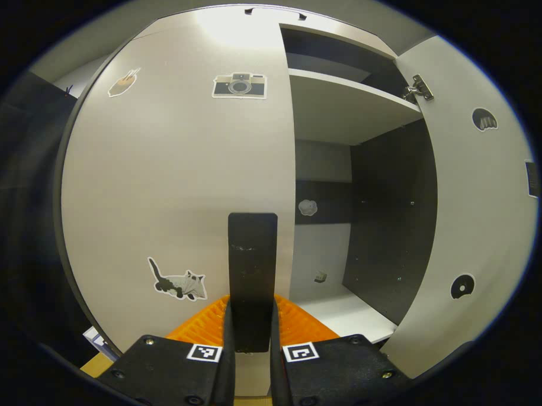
Input: Checking: how far is pixel <346, 326> from my camera right now, in centimetres?
Output: The z-distance from the camera to pixel <346, 326> is 29.5 centimetres.
Input: I'd like the distance from the camera to pixel <171, 191>. I need it in centimetres.
Output: Relative to the camera, pixel <171, 191> sits at a depth of 14.1 centimetres.
Input: What distance separates pixel <242, 138> from the camera, in centimetres?
Output: The image puts pixel <242, 138> at a depth of 14.9 centimetres.
Input: Which is farther out, pixel <282, 113> or pixel <248, 235>?
Output: Of pixel <282, 113> and pixel <248, 235>, the camera is farther from pixel <282, 113>.
Input: What depth does the camera see pixel <105, 249> at, in centimetres?
Output: In camera coordinates, pixel <105, 249> has a depth of 12.8 centimetres.
Input: Pixel <315, 332> is how far from the camera, in centimetres?
Output: Judging by eye, pixel <315, 332> is 8.2 centimetres from the camera.
Input: How far would I have to move to get from pixel <171, 191> to pixel <315, 332> in a straight line, in centimetres?
Output: Measured in 3D, the distance from pixel <171, 191> to pixel <315, 332> is 15.6 centimetres.
Input: How far are pixel <242, 138> and pixel <282, 113> from each other, in centimetres?
Output: Straight-line distance, pixel <242, 138> to pixel <282, 113>: 4.7 centimetres.
